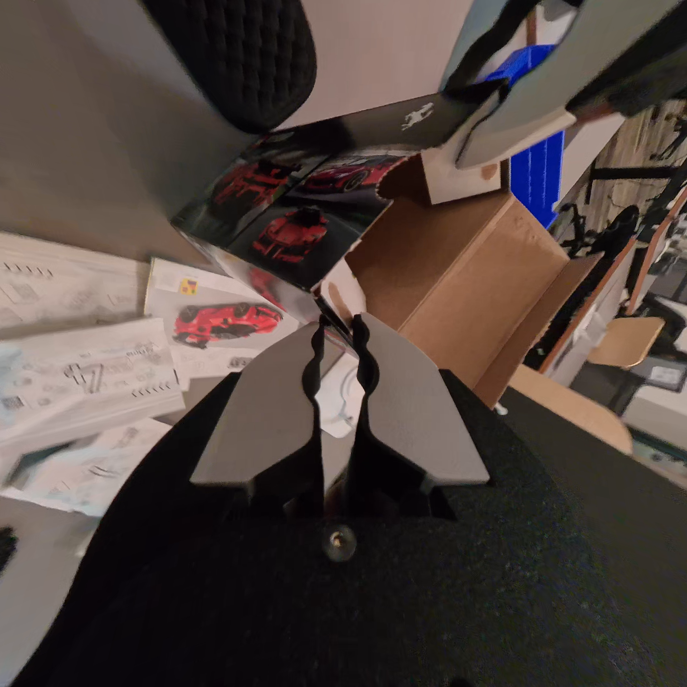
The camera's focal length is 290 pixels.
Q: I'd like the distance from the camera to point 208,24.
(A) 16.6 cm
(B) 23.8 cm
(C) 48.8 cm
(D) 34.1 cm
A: B
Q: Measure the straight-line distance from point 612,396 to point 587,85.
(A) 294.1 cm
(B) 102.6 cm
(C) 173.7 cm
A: A
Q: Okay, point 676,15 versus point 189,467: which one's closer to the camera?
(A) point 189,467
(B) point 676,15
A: A
